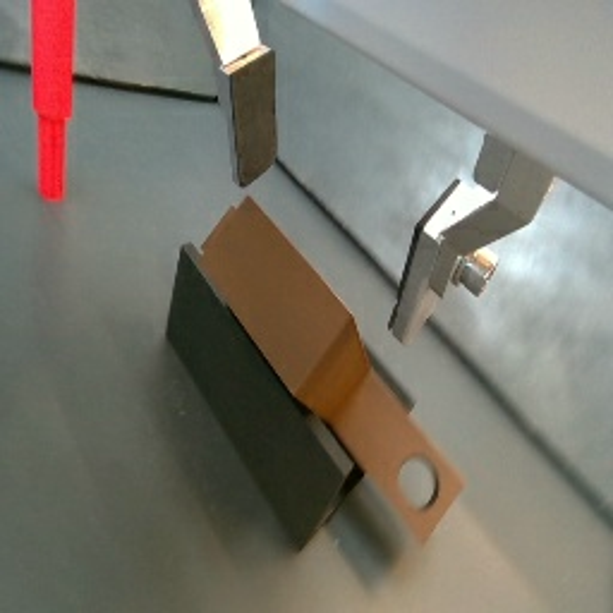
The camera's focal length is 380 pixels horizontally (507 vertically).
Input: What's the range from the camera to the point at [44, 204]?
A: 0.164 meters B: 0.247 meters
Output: B
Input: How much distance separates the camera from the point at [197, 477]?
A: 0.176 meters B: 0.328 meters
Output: A
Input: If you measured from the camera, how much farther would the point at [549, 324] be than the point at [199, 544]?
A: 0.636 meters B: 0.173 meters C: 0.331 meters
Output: B
